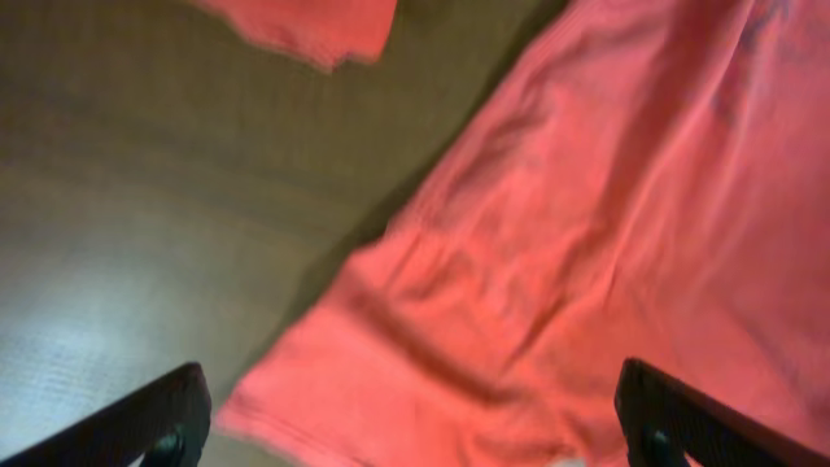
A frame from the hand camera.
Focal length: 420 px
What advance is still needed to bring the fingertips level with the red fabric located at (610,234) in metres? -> 0.169 meters or so.
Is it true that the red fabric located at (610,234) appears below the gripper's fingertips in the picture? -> No.
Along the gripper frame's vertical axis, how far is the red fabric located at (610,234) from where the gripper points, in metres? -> Go 0.045 meters down.
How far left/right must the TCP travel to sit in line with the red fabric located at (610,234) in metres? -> 0.123 meters right.
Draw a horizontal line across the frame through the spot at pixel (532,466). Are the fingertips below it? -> No.
